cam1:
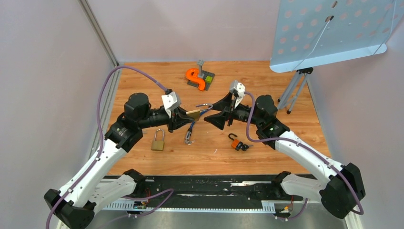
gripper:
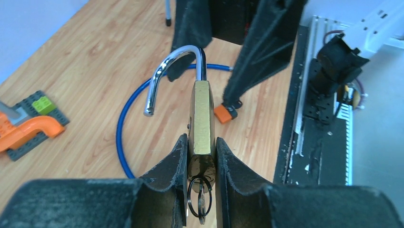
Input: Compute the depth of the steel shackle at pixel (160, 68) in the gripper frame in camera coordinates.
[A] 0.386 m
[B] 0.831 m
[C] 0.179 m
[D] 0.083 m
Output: C
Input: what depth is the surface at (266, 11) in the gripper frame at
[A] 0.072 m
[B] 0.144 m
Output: B
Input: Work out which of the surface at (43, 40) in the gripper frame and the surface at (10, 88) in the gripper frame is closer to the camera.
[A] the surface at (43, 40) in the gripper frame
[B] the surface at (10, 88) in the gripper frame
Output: B
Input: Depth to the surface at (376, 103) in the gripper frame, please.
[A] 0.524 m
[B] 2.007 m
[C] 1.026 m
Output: A
